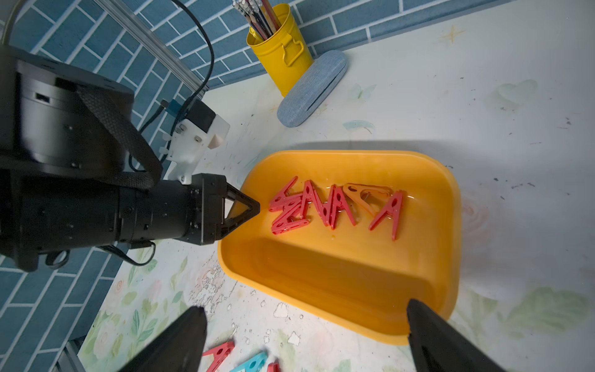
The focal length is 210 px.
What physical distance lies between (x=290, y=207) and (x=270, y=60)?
0.249 metres

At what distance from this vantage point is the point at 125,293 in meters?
0.467

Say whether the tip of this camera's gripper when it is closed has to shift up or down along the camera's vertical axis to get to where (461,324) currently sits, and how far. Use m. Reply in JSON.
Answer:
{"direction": "down", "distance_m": 0.064}

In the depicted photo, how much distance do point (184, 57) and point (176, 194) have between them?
1.938 feet

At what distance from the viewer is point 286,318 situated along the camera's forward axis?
275 millimetres

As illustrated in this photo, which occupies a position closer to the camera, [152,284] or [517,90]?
[517,90]

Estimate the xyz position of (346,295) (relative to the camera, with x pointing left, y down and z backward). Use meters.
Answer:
(-0.056, 0.114, -0.249)

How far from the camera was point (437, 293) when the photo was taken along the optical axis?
20.7 cm

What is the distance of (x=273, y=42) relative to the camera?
34.7 centimetres

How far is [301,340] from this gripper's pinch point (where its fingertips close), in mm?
200

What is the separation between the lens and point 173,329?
0.265 ft

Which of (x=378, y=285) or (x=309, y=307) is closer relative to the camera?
(x=309, y=307)

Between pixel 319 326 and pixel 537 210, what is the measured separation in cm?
25.0

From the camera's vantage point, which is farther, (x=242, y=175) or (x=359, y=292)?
(x=242, y=175)

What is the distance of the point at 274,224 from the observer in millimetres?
326

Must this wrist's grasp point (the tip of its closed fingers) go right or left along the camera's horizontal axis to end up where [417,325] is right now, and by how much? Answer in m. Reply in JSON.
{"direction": "right", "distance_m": 0.045}

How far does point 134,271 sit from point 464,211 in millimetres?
635

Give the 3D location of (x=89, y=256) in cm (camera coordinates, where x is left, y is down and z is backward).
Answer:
(51.8, 14.6, -51.4)

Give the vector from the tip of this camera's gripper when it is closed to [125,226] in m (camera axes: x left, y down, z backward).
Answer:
(0.147, -0.024, -0.080)

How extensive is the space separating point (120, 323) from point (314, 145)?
1.717 ft

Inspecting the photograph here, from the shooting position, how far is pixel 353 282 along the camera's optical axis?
252 mm

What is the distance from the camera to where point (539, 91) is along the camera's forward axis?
0.783 ft

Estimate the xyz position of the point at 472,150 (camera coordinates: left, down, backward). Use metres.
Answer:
(-0.205, -0.047, -0.248)

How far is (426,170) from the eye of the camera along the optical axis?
0.708 ft

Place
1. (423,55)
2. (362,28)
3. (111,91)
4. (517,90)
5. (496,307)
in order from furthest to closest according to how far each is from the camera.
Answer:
(362,28), (423,55), (517,90), (496,307), (111,91)

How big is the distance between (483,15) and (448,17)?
0.164 ft

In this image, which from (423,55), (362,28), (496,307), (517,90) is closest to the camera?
(496,307)
